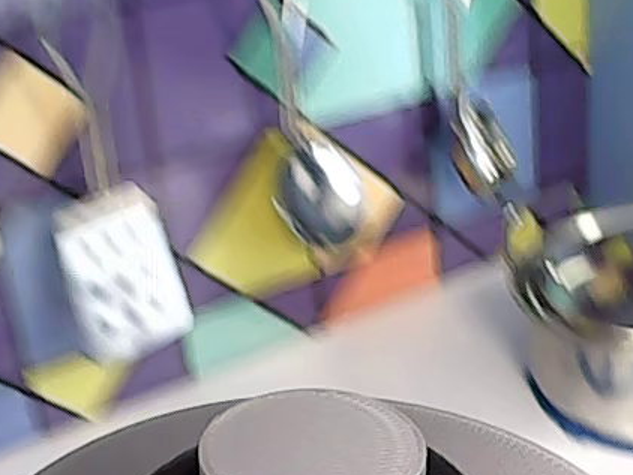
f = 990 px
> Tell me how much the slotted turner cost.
I can't tell the turner's price from the photo.
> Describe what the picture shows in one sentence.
A blurry, tilted view shows metal kitchen utensils hanging in front of a colorful patterned wall, with a white surface, a shiny metal container and a round gray object below.
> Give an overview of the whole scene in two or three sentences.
Several utensils, including a slotted turner and a ladle-like tool, hang before a purple wall patterned with yellow, teal, blue and orange shapes. Below them is a white surface with a shiny metal container on the right. A round gray object with a raised center fills the bottom of the view, and the image is blurred.
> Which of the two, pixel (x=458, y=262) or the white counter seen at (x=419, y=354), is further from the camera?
pixel (x=458, y=262)
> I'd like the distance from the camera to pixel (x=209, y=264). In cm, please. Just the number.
33.5
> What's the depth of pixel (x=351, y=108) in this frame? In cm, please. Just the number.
34.8
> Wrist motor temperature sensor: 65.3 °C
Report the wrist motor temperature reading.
The wrist motor temperature is 65.3 °C.
